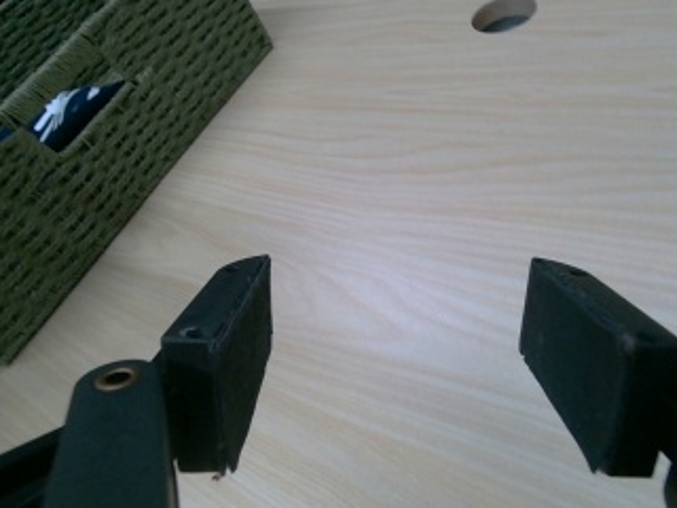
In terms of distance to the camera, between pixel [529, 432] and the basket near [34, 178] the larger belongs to the basket near [34, 178].
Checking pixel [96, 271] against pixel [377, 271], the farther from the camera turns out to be pixel [96, 271].
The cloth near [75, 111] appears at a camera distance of 37 cm.
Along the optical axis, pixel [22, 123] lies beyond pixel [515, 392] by 12 cm.
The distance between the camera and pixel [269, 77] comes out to 44 cm.
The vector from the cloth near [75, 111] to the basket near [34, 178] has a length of 7 cm.
